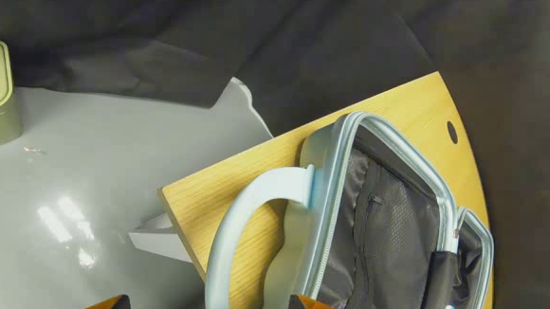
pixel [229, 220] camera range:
158 millimeters
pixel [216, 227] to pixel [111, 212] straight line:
679 millimeters
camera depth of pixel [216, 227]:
205 millimeters
